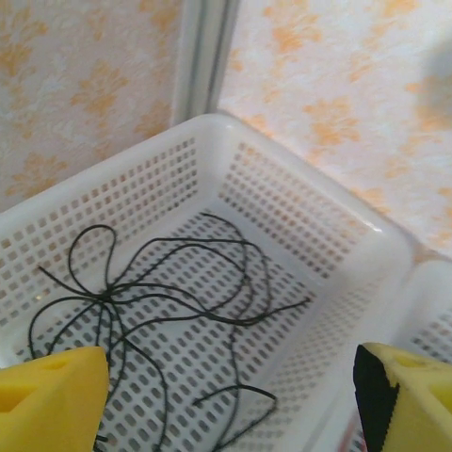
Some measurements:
Q1. Project the fingertip-to-white basket @ (x=334, y=253) vector onto the approach axis: how long is it, in mm? A rough figure will do.
A1. 276 mm

Q2. Compute the lateral displacement of the white basket @ (x=334, y=253) from the center of the fingertips. Measure in mm. A rough figure will do.
A2. Right: 115 mm

